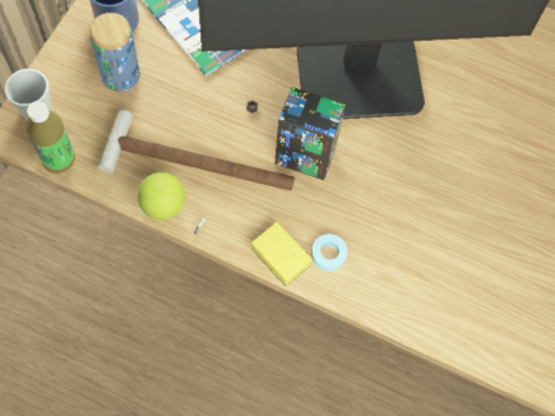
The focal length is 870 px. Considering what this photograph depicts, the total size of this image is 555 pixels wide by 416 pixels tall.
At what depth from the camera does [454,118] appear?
5.123 ft

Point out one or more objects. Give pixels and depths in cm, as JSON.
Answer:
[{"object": "sponge", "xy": [281, 254], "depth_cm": 141.3}, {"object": "bottle", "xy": [49, 138], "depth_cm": 137.6}]

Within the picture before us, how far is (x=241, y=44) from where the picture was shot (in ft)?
4.731

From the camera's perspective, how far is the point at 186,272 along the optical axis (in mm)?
2284

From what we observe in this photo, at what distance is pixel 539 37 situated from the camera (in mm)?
1635

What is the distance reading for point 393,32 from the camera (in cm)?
144.9

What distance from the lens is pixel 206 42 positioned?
1.430m

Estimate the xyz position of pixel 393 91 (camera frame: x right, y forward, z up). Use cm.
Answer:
(20.9, 156.6, 21.0)

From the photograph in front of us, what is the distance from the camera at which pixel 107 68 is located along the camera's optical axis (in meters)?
1.478

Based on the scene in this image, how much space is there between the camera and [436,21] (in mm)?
1428

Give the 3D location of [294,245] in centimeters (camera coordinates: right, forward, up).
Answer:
(2.7, 141.9, -6.1)

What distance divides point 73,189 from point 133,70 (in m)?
0.230
